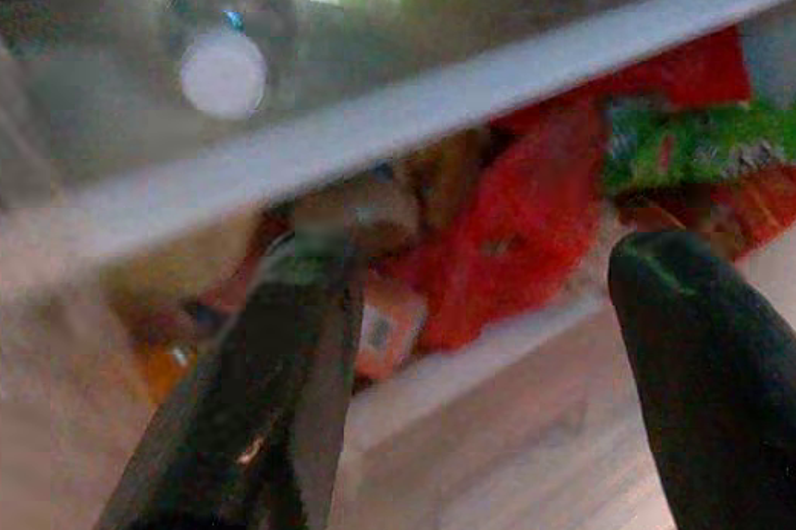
The distance from the camera to the white lid at (222, 67) is 0.23m.
The real-world width of the white lid at (222, 67) is close to 0.03m.
